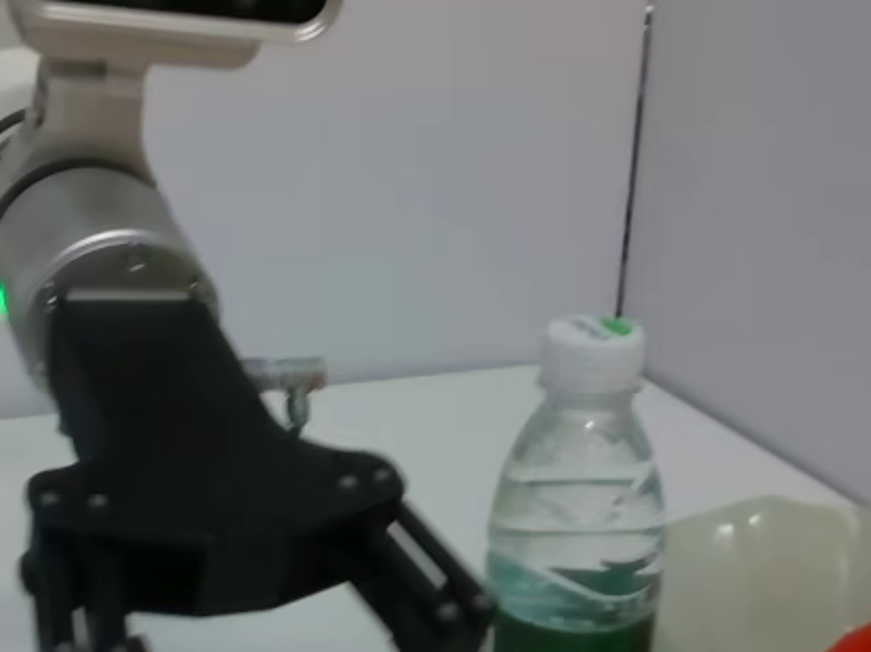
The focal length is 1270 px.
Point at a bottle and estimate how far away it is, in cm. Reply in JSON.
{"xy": [577, 520], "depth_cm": 41.7}
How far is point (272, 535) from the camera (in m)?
0.293
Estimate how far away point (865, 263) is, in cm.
68.1
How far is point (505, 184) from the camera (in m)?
0.870
